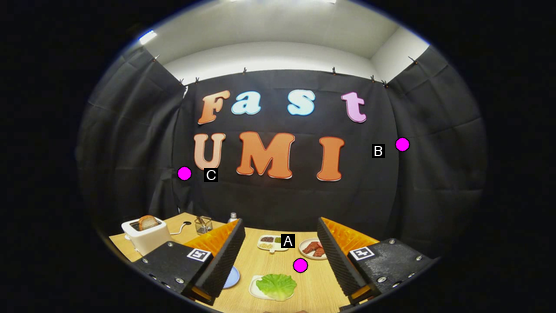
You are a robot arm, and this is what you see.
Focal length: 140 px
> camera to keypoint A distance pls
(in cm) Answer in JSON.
{"answer_cm": 42.9}
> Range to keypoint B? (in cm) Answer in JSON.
{"answer_cm": 76.2}
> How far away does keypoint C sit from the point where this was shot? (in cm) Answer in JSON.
{"answer_cm": 104.9}
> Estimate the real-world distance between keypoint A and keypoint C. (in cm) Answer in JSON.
{"answer_cm": 118.6}
